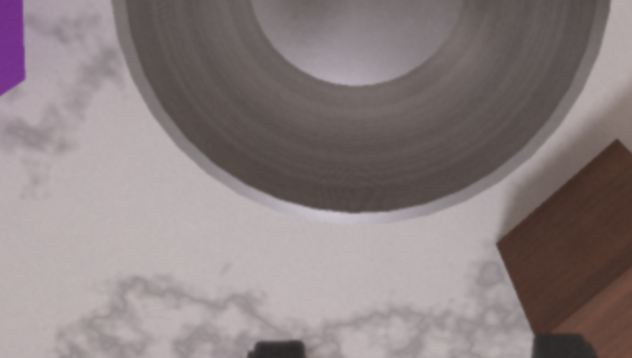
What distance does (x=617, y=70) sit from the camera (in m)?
0.181

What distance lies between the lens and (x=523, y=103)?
16.0cm

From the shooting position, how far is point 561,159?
0.632ft

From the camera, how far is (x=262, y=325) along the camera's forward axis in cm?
21.9

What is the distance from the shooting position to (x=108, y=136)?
19.4 centimetres

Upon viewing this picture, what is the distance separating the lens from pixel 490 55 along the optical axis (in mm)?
168
